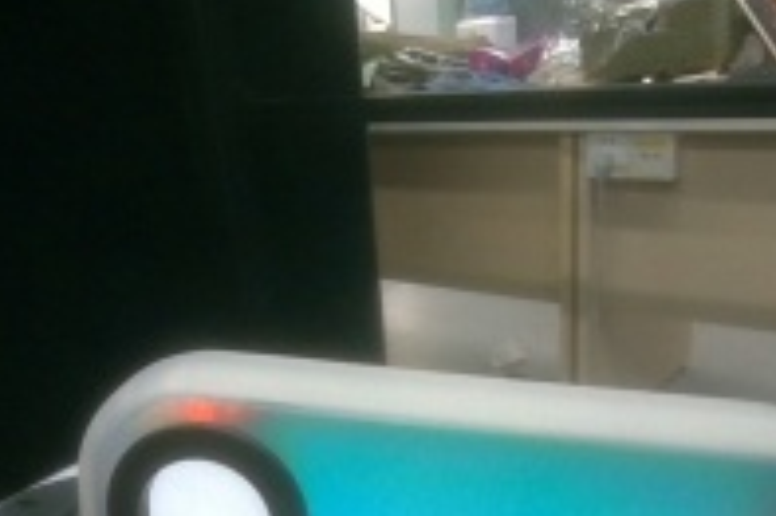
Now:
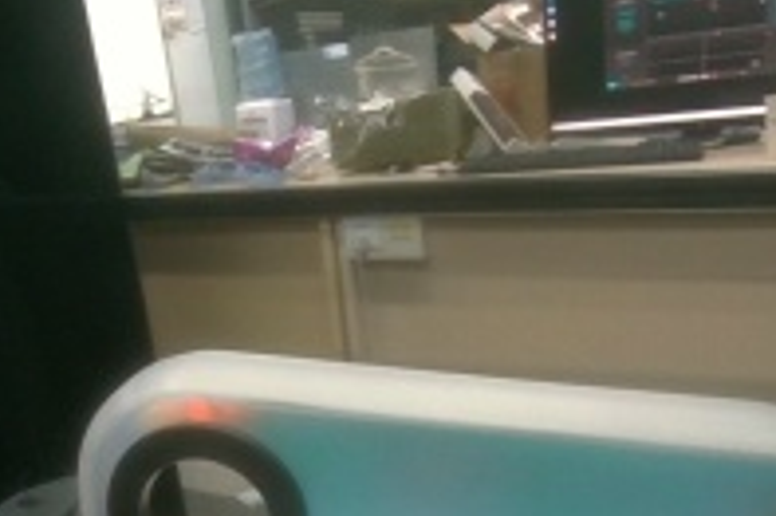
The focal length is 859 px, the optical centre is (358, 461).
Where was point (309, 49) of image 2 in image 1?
out of view
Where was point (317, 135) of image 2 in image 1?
[563, 43]
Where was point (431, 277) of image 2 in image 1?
[678, 200]
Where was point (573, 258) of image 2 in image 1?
out of view
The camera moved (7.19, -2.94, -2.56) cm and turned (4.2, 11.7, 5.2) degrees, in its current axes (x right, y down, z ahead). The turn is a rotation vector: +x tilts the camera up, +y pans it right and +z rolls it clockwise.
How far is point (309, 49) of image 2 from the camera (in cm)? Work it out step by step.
In image 1: out of view, so can't triangulate
Depth ≈ 221.0 cm
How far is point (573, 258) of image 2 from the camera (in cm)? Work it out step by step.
In image 1: out of view, so can't triangulate
Depth ≈ 155.5 cm
